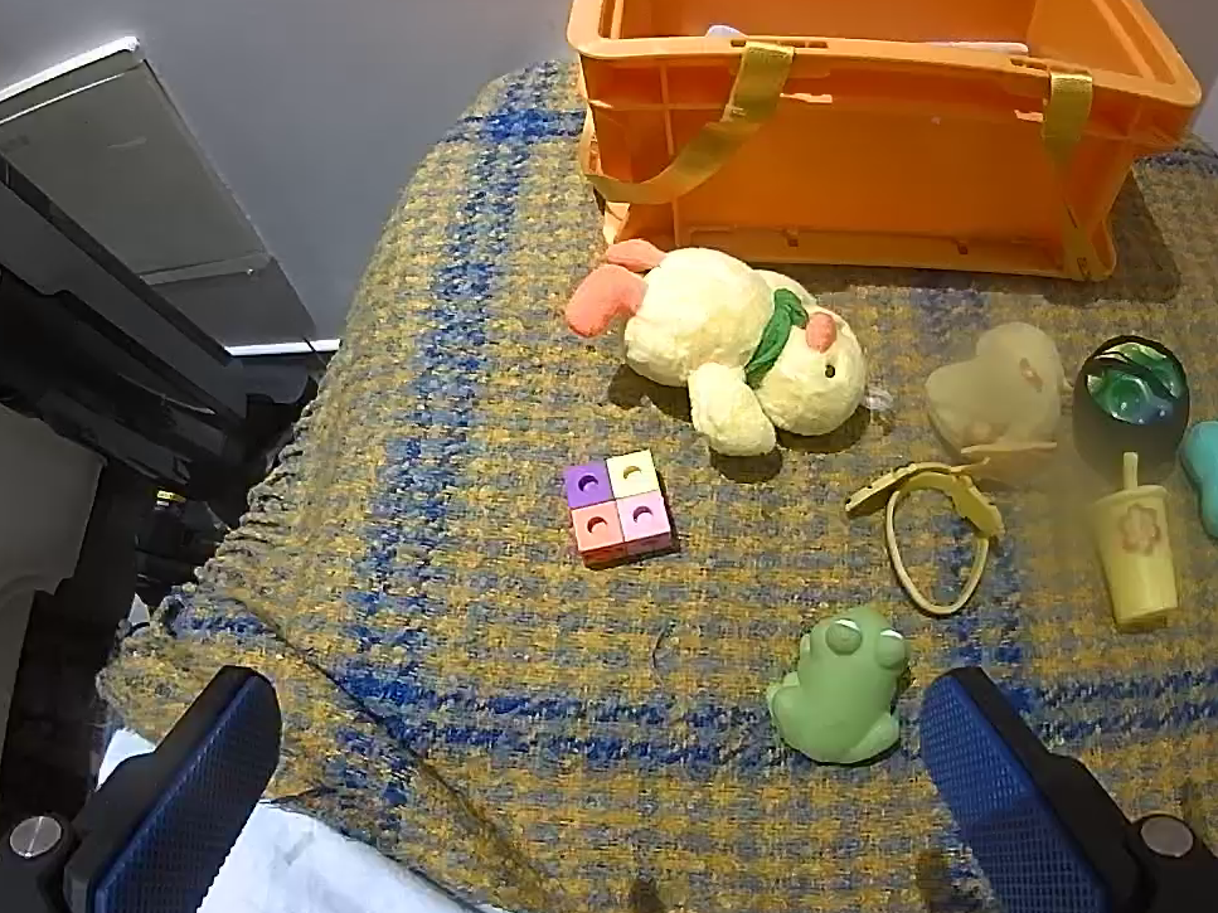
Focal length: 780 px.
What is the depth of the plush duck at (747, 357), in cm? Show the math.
Real size: about 13.1 cm
Endpoints: (615, 244), (831, 430)
Size in pixels = sqrt((831 - 615)^2 + (430 - 244)^2) = 285 px
Distance from the camera = focal length * real size / size in pixels = 780 * 13.1 / 285 = 35.9 cm
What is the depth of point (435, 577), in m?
0.35
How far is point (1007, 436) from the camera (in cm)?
31.1
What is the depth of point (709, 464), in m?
0.36
